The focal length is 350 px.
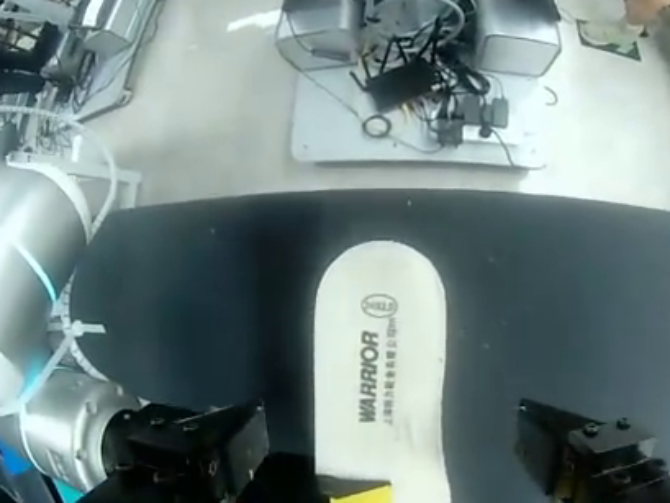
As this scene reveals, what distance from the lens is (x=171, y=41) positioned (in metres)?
1.284

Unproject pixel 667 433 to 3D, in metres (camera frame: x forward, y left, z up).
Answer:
(0.246, -0.434, -0.235)

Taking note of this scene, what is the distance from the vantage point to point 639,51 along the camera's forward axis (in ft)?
2.632

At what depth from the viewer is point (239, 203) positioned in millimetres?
384

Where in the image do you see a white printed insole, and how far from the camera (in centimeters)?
[379,356], 16.6 centimeters

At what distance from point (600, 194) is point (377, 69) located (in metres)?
0.817

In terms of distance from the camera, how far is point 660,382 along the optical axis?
256mm

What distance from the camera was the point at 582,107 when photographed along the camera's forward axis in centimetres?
88.0

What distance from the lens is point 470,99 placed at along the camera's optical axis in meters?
0.882

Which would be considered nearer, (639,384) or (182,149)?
(639,384)

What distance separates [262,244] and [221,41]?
4.188 ft

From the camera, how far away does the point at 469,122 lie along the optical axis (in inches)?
34.59

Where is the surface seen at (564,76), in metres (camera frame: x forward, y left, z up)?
(0.893, -0.756, 0.639)

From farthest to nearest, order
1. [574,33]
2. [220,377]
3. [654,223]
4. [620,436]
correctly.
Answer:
1. [574,33]
2. [220,377]
3. [654,223]
4. [620,436]

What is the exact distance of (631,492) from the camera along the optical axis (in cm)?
3.4

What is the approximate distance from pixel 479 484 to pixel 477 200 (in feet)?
1.083

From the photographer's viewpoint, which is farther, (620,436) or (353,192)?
(353,192)

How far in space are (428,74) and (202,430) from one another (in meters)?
1.060
